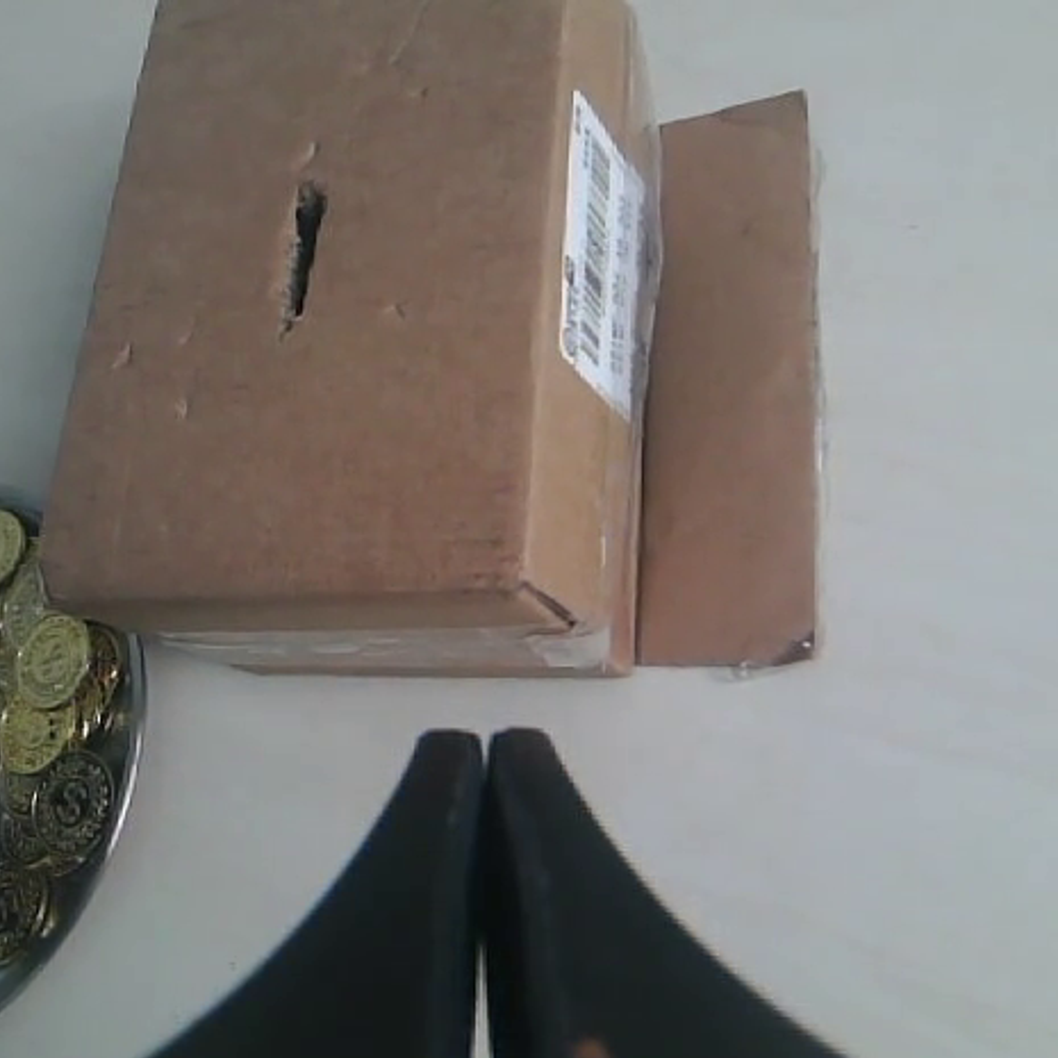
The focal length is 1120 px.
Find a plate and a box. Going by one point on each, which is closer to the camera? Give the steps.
Plate: pixel (121, 754), depth ≈ 37.3 cm
Box: pixel (349, 342), depth ≈ 27.4 cm
Comparison: 27.4 < 37.3
Closer to the camera: box
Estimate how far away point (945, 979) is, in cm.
27.6
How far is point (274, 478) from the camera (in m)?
0.268
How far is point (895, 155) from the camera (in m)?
0.357
